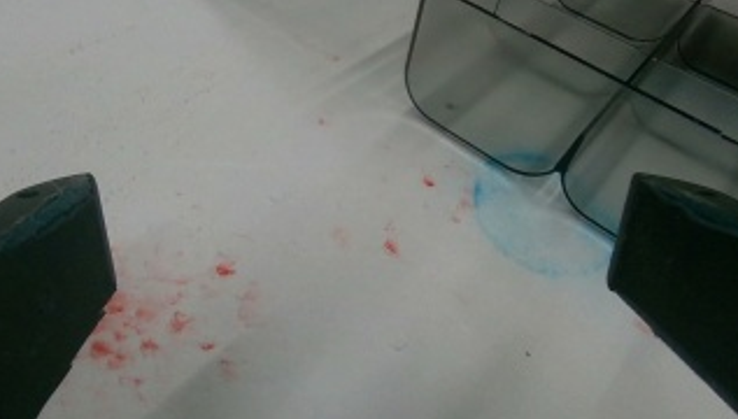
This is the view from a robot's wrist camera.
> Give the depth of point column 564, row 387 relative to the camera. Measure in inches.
4.9 inches.
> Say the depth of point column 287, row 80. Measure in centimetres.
18.2 centimetres.
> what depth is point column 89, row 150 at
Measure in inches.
5.7 inches.
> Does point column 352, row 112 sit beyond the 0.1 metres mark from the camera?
Yes.
